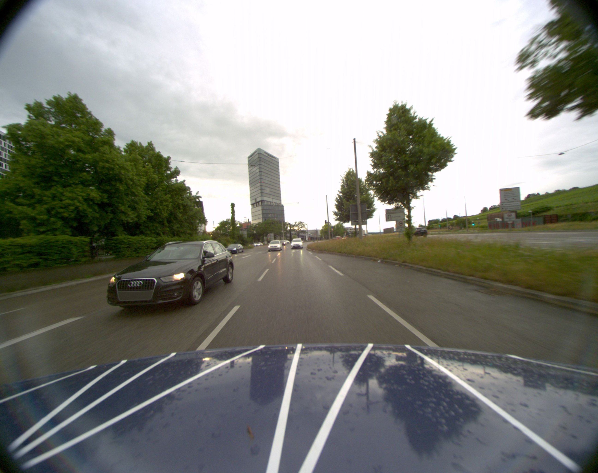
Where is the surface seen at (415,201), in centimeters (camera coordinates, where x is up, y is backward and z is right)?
(272, -1530, 842)

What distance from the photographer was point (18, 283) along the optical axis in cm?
899

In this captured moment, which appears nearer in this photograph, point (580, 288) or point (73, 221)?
point (580, 288)

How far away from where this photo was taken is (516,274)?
18.4 feet

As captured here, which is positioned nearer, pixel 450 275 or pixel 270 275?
pixel 450 275

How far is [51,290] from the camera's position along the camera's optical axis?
960cm

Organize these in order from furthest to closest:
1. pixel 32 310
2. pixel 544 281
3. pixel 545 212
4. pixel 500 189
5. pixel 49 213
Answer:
pixel 545 212
pixel 500 189
pixel 49 213
pixel 32 310
pixel 544 281

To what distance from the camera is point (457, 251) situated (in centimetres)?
968

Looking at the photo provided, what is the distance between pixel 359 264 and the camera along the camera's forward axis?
12.6m

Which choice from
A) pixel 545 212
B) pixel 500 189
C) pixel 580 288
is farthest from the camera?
pixel 545 212

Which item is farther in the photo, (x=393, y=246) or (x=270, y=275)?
(x=393, y=246)

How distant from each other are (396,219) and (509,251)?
39.6ft

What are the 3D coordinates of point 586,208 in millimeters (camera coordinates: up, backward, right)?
(6665, -47020, 64035)

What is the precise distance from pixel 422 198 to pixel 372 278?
397 inches

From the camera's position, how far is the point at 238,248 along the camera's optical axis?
29.9m

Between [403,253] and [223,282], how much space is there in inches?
393

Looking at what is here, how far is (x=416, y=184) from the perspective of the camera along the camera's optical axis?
1274 centimetres

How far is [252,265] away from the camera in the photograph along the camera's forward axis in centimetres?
1407

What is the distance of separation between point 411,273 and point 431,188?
261 inches

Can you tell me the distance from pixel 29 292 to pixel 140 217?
10.4 meters

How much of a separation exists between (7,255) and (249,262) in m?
11.3

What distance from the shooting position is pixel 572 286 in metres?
4.63

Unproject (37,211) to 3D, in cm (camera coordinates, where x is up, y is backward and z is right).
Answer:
(164, -1251, -1567)
